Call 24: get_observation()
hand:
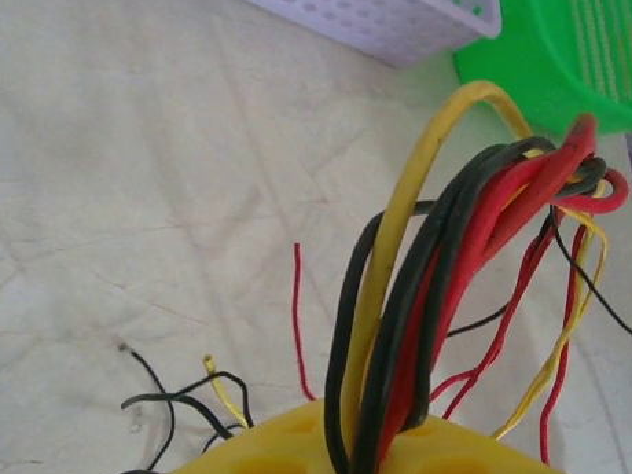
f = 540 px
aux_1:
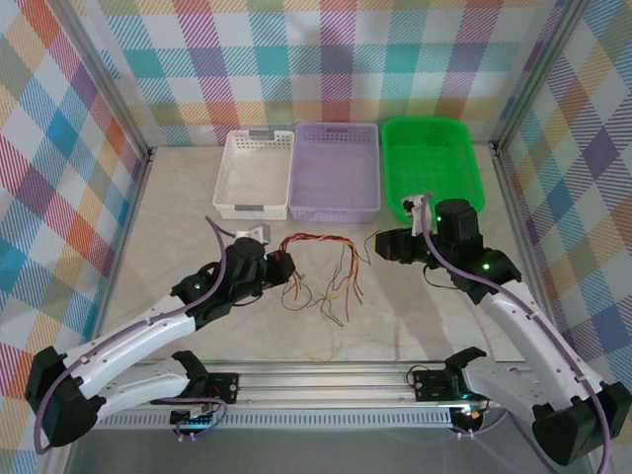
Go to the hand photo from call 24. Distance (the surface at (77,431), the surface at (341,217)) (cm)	18.1
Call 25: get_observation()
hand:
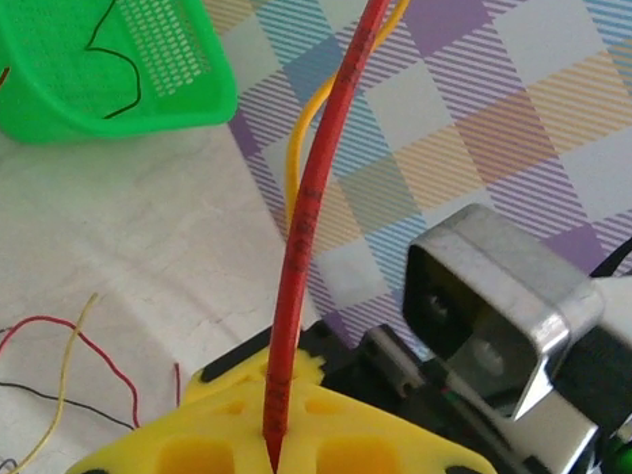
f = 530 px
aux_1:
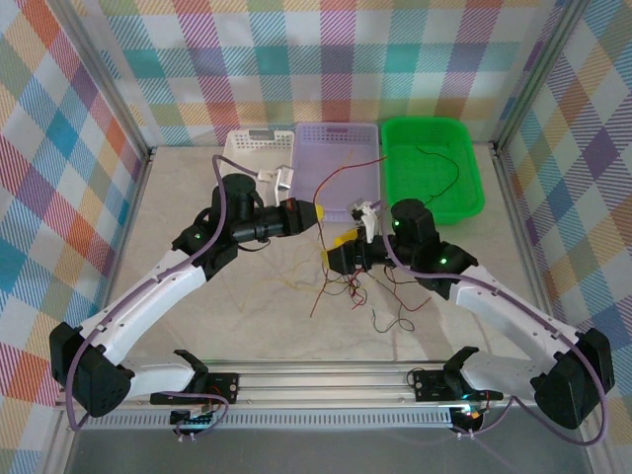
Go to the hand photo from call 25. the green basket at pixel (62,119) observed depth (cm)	35.2
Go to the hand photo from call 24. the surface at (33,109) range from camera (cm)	24.3
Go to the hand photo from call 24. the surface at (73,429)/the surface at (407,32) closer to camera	surface at (73,429)
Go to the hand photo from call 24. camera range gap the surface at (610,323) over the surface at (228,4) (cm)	20.4
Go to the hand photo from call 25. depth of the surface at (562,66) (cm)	61.1
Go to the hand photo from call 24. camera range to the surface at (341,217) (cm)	33.6
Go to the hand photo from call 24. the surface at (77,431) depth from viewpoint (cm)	22.9
